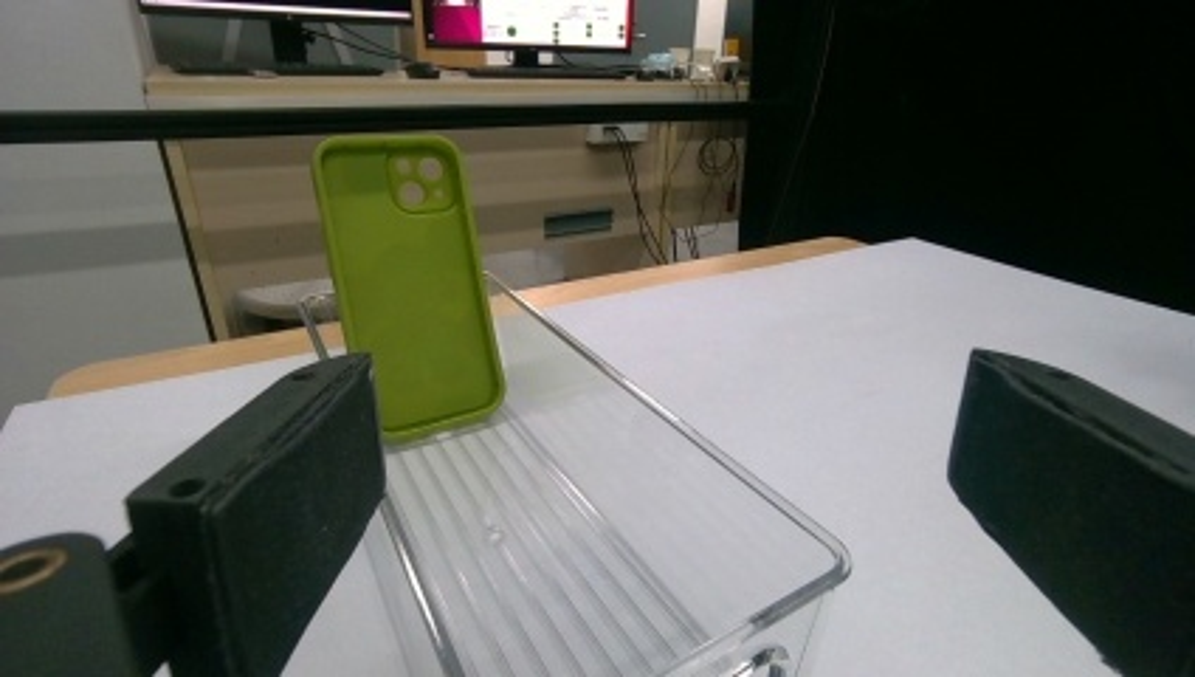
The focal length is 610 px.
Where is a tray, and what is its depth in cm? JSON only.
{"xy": [587, 551], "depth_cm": 25.0}
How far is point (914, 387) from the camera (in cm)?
38.7
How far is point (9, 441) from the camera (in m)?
0.310
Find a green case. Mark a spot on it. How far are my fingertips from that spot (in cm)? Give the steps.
Where the fingertips would meet: at (651, 378), depth ≈ 11.4 cm
Green case: at (393, 187), depth ≈ 32.1 cm
Forward = object depth - fingertip depth = 32.1 - 11.4 = 20.7 cm
Right of the fingertips ≈ -11.8 cm
Down from the fingertips ≈ -8.7 cm
Total distance = sqrt(forward^2 + right^2 + down^2) = sqrt(20.7^2 + (-11.8)^2 + (-8.7)^2) = 25.4 cm
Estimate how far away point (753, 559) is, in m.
0.186
